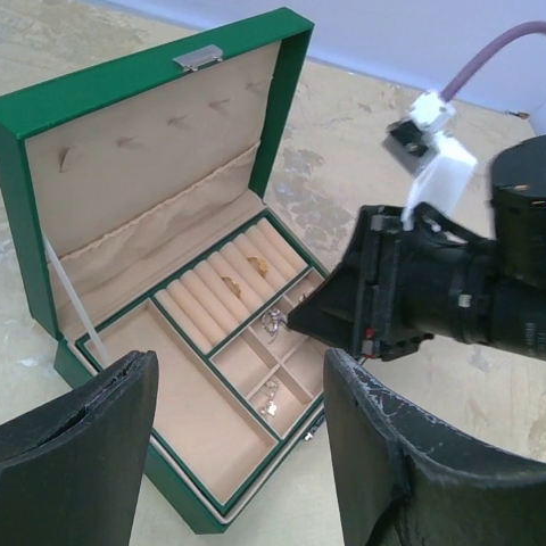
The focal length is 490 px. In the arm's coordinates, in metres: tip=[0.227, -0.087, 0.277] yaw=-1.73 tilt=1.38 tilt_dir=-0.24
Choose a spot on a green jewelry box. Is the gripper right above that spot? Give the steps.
Green jewelry box: at (167, 267)
Going straight down, the gripper lands at: (110, 479)
Offset right in the picture ≈ 0.013 m
Offset up in the picture ≈ 0.151 m
Picture right, in the arm's axes = (cos(yaw), sin(yaw)) = (cos(-1.73), sin(-1.73)) = (-0.159, -0.987)
Picture up, in the arm's axes = (-sin(yaw), cos(yaw)) = (0.987, -0.159)
Move = offset right * picture right + offset up * picture up = 0.013 * (-0.159, -0.987) + 0.151 * (0.987, -0.159) = (0.147, -0.037) m
Target = tip + move = (0.227, -0.087) + (0.147, -0.037) = (0.374, -0.124) m
Length of the move = sqrt(0.147^2 + (-0.037)^2) = 0.152 m
Lined up (within 0.02 m)? 0.152 >= 0.02, so no
